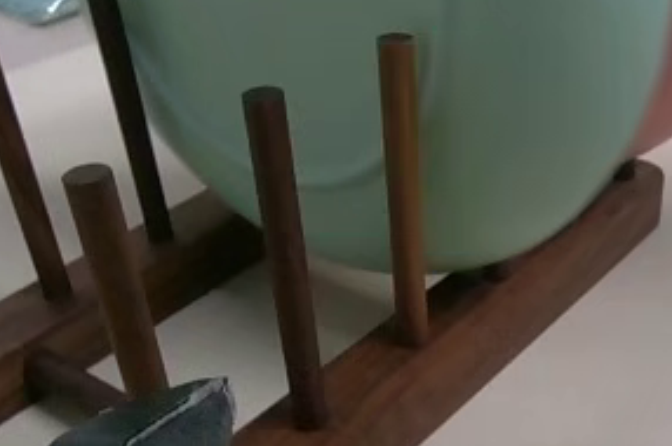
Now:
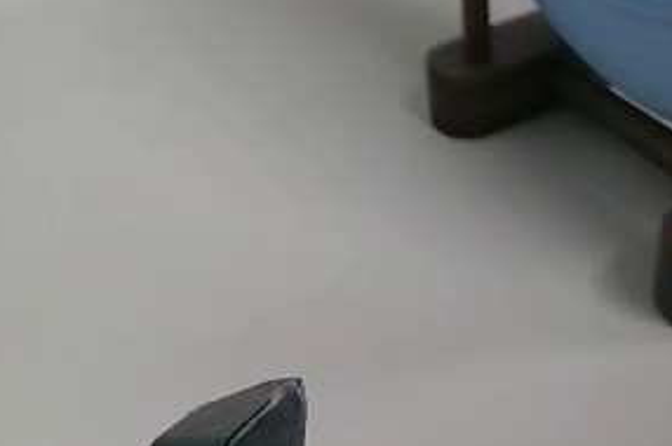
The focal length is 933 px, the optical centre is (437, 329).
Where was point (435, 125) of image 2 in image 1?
out of view
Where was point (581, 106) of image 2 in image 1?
[61, 384]
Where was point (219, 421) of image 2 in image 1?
on the gripper
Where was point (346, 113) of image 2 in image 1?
out of view
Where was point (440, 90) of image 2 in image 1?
out of view
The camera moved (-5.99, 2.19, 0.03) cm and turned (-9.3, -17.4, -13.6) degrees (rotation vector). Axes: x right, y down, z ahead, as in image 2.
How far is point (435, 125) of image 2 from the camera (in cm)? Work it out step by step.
Same point in image 1: out of view, so can't triangulate
Depth ≈ 26.9 cm
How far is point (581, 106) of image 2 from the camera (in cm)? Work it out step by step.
Same point in image 1: (61, 384)
Lens distortion: small
With the camera's turn undone = (61, 384) rotated by (9.3, 17.4, 13.6) degrees = (374, 181)
Shift in x = 374 - 581 = -207 px
Pixels from centre = 374 - 437 = -63 px
Depth = (focal length × move right - pixels from centre × move ahead) / shift = (933 × (-5.99) - (-63) × 0.03) / (-207) = (-5588.67 - (-1.89)) / (-207) = -5586.78 / (-207) = 27.0 cm
